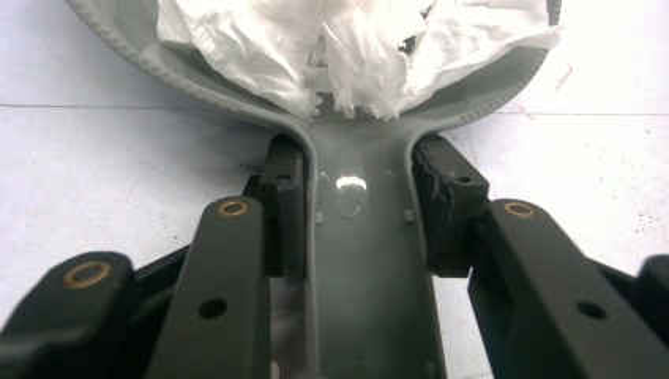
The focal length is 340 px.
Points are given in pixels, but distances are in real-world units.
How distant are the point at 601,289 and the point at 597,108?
13.2 centimetres

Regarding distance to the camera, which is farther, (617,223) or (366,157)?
(617,223)

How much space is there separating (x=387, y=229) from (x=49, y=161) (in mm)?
95

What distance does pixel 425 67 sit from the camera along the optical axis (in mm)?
98

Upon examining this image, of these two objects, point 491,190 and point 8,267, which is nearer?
point 8,267

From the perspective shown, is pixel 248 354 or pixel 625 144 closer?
pixel 248 354

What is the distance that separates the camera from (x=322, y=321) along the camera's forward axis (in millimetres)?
76

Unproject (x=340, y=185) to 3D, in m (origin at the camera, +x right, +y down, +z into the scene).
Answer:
(0.001, -0.001, 0.091)

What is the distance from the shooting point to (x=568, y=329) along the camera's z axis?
0.152ft

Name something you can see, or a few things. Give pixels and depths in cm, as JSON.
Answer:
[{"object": "paper", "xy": [347, 48], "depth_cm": 9.2}]

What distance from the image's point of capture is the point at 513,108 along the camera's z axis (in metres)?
0.140

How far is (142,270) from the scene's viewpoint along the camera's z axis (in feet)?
0.215

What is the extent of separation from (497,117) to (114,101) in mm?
137

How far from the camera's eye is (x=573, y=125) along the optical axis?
14.4 centimetres

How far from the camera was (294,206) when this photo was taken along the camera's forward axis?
75mm

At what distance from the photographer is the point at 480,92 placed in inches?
4.14

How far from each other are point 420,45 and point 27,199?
0.382ft

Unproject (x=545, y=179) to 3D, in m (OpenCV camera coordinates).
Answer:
(0.082, -0.004, 0.132)
